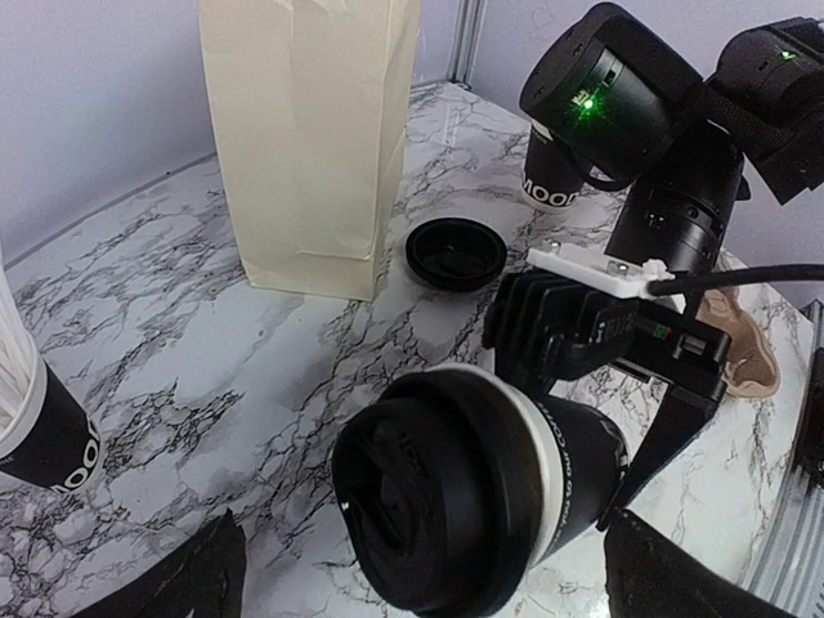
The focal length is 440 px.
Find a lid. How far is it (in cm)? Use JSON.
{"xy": [456, 254], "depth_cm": 40.0}
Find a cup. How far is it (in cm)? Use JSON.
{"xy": [49, 444], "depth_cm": 18.4}
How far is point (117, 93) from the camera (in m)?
0.367
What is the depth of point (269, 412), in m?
0.291
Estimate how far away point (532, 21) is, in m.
0.594
